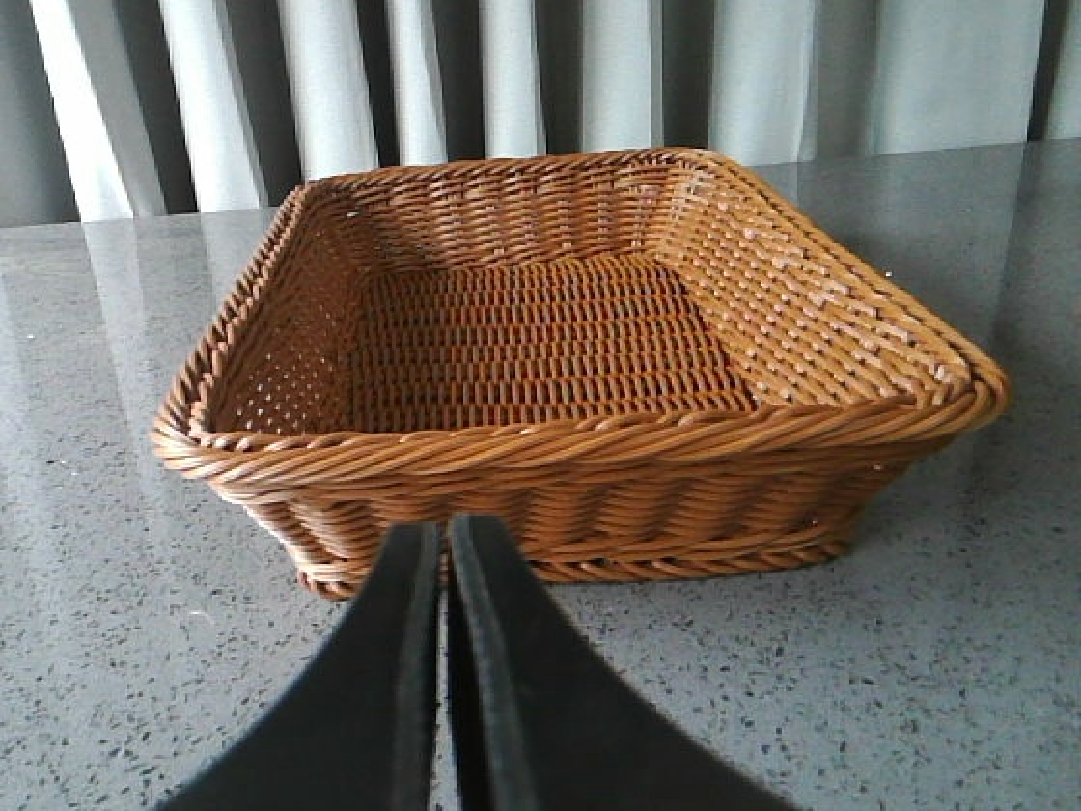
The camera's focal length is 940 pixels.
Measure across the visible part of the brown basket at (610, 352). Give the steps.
Actual span ≈ 24.1 cm
Edges: (168, 396), (969, 343)
Span in pixels = sqrt((969 - 168)^2 + (396 - 343)^2) = 803 px
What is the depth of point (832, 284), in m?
0.35
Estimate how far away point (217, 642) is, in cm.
28.4
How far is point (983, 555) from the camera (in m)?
0.30
